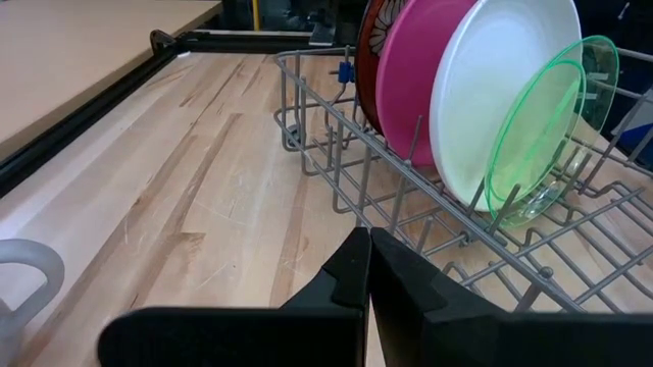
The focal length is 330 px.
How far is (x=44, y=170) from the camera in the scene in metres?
0.392

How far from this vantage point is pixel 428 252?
0.289 meters

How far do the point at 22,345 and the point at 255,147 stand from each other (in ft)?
0.950

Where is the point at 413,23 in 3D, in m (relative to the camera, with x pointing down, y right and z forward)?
(-0.129, 0.067, 0.259)

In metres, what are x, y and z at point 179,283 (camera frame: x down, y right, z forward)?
(0.082, -0.126, 0.276)

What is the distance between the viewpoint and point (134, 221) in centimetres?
33.1

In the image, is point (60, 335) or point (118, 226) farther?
point (118, 226)

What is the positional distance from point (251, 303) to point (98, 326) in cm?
11.4

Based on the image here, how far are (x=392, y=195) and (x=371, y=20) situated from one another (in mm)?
173

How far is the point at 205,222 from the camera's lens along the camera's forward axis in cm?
33.1

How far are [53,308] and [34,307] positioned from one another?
55 millimetres

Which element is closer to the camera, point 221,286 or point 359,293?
point 359,293

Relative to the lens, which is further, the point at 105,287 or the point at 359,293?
the point at 105,287

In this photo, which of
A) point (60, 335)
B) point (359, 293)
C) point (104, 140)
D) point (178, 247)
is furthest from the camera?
point (104, 140)

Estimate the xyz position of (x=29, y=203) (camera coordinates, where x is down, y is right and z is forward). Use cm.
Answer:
(1.8, -32.0, 34.8)

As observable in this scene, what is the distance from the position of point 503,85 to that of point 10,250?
0.374 meters

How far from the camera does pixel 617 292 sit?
0.886 feet

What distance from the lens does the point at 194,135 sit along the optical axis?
1.509ft

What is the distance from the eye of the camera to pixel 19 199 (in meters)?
0.353

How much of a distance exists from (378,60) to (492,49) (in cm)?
9.4

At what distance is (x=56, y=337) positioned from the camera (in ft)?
0.783

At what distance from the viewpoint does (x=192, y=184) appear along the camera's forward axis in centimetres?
37.8

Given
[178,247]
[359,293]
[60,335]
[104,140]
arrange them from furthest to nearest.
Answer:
[104,140]
[178,247]
[60,335]
[359,293]
